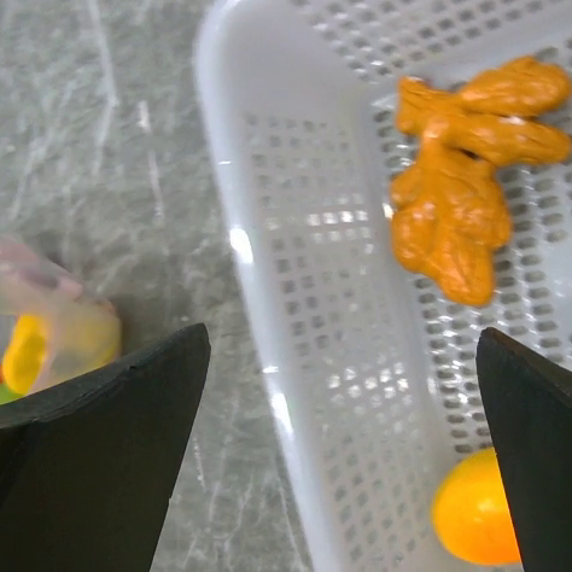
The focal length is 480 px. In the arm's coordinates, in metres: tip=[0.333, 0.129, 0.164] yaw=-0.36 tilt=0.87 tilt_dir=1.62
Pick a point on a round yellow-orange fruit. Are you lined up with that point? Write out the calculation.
Round yellow-orange fruit: at (471, 512)
Going straight down, the gripper lands at: (444, 293)
Error right in the image ≈ 0.022 m
Error up in the image ≈ -0.109 m
Image right, in the arm's axes = (cos(yaw), sin(yaw)) = (cos(-0.36), sin(-0.36)) = (0.936, -0.352)
Image up, in the arm's axes = (-sin(yaw), cos(yaw)) = (0.352, 0.936)
Move = error right * image right + error up * image up = 0.022 * (0.936, -0.352) + (-0.109) * (0.352, 0.936) = (-0.018, -0.110) m
New position = tip + move = (0.333, 0.129) + (-0.018, -0.110) = (0.315, 0.019) m
Distance to move = sqrt((-0.018)^2 + (-0.110)^2) = 0.111 m
Lined up (within 0.02 m)? 0.111 >= 0.02, so no
